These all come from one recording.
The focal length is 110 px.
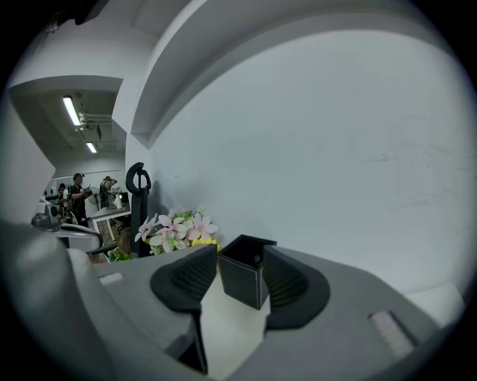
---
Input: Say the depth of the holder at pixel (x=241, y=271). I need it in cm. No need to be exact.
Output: 16 centimeters
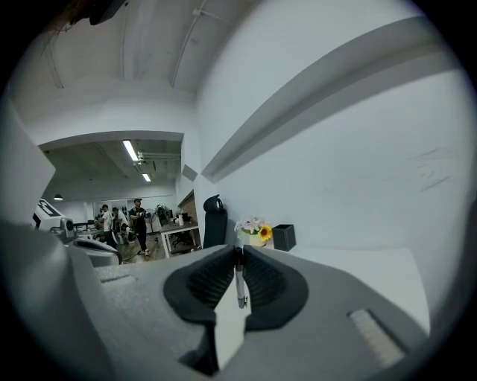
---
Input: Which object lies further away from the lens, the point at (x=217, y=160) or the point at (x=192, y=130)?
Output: The point at (x=192, y=130)
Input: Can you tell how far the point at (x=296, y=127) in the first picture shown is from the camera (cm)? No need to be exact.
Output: 17 centimeters
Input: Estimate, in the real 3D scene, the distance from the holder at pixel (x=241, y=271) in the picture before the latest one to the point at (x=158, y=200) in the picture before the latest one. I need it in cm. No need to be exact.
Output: 82 centimeters
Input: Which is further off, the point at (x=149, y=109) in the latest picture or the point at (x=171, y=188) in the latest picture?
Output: The point at (x=171, y=188) in the latest picture
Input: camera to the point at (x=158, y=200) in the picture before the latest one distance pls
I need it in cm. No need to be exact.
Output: 71 centimeters
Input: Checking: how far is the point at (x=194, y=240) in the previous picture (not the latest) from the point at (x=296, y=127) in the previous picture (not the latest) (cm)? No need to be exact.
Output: 29 centimeters
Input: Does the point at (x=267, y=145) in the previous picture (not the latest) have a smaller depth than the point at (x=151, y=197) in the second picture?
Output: Yes
